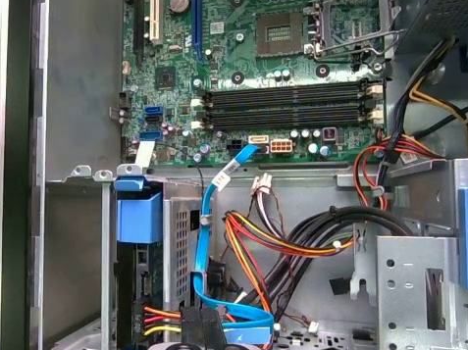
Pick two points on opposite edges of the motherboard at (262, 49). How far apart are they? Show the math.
Actual size ≈ 23.3 cm
Edge pixels: (123, 49), (374, 49)
Size in pixels = 374 - 123 = 251 px
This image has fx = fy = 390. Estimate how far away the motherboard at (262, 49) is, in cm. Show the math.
Depth = focal length * actual size / size in pixels = 390 * 23.3 / 251 = 36.2 cm
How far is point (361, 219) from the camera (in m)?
0.272
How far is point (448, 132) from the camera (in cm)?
31.3
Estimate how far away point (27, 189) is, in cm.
24.2
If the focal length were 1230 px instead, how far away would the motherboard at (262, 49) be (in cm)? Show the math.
Depth = focal length * actual size / size in pixels = 1230 * 23.3 / 251 = 114.2 cm
